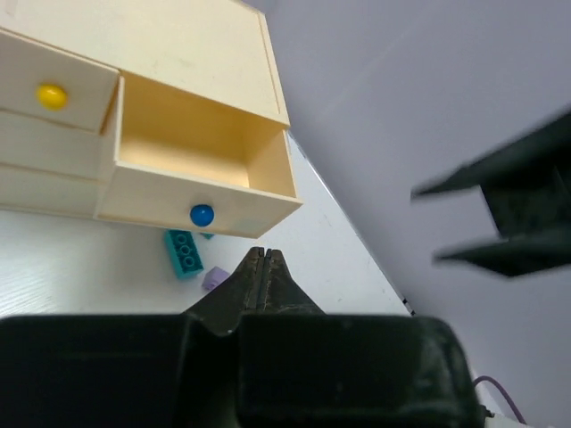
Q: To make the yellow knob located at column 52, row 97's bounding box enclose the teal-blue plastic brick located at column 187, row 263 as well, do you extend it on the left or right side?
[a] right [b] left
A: [a] right
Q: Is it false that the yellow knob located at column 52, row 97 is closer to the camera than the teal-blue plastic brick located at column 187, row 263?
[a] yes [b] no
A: [b] no
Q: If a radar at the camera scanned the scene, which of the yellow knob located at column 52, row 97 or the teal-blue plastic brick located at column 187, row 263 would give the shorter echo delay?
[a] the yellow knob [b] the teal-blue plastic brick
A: [a] the yellow knob
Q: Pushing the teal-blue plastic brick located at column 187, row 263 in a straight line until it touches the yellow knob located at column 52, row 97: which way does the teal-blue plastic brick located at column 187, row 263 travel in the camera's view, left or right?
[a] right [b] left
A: [b] left
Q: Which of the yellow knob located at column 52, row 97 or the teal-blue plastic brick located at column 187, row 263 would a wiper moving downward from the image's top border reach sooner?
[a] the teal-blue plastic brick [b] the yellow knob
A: [b] the yellow knob
